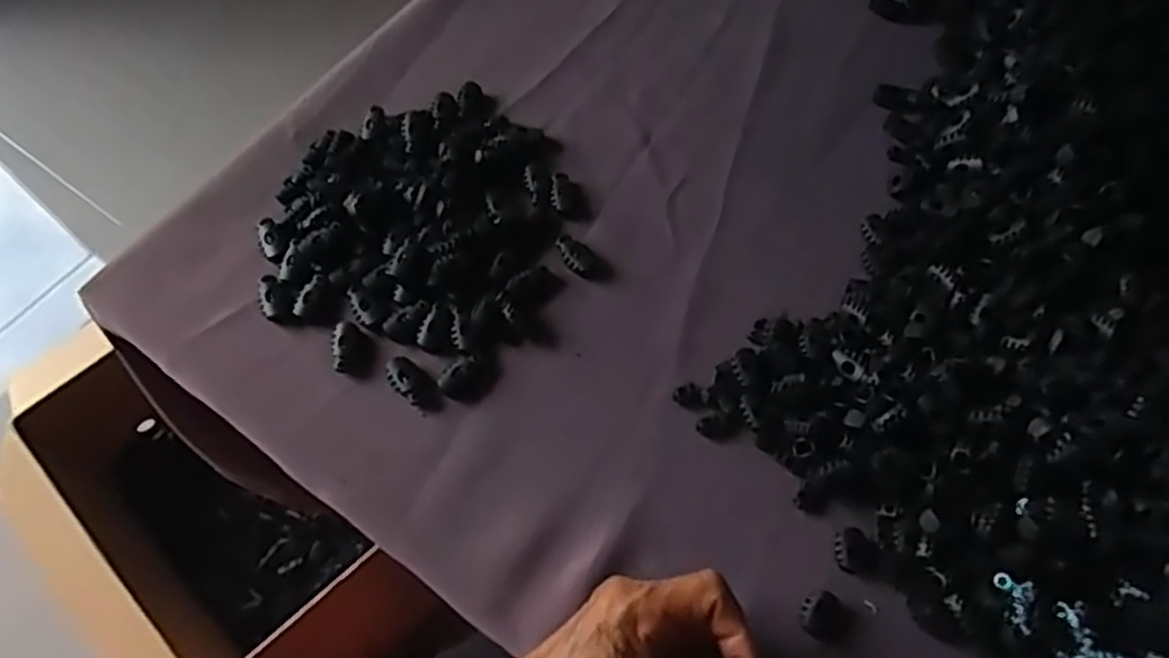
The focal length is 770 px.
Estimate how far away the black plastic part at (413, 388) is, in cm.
42.5
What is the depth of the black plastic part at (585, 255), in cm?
46.2
